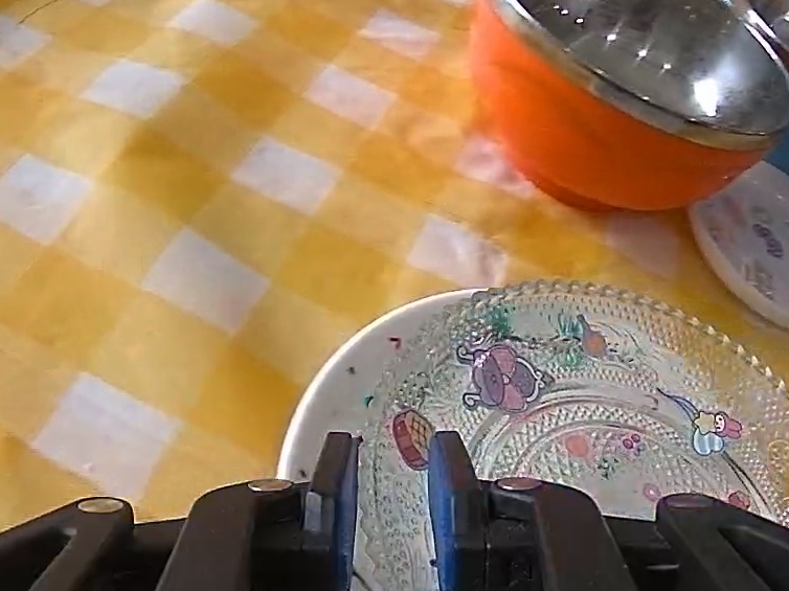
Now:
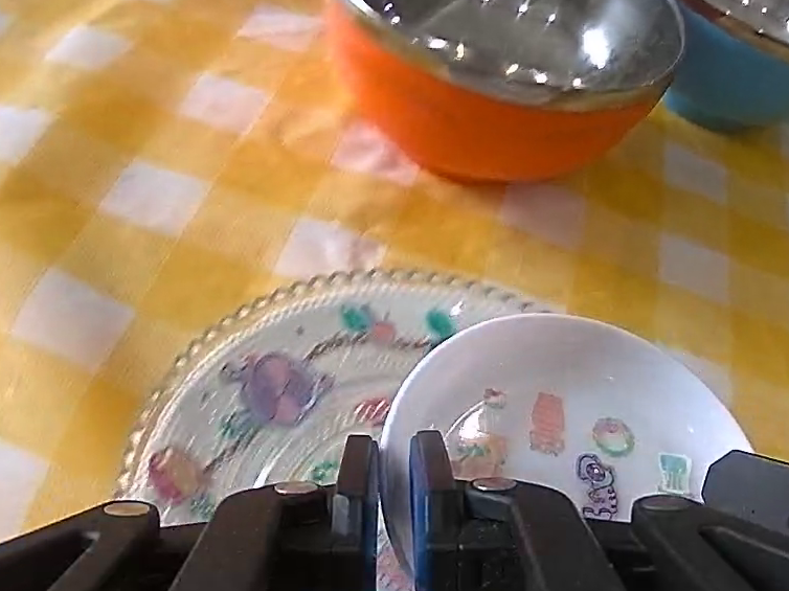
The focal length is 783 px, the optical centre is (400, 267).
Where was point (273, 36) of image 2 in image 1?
[393, 41]
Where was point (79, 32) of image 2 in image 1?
[203, 4]
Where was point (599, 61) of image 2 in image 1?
[708, 109]
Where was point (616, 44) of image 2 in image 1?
[723, 95]
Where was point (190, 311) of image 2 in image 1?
[326, 289]
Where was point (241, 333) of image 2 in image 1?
[394, 313]
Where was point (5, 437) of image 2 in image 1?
[131, 392]
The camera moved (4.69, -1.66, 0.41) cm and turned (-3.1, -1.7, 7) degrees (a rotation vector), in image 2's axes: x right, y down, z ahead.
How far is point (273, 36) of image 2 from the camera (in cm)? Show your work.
In image 1: (393, 41)
Lens distortion: too large to triangulate
Depth by eye ≈ 31.4 cm
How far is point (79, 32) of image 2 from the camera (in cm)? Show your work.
In image 1: (203, 4)
Lens distortion: too large to triangulate
Depth by eye ≈ 29.0 cm
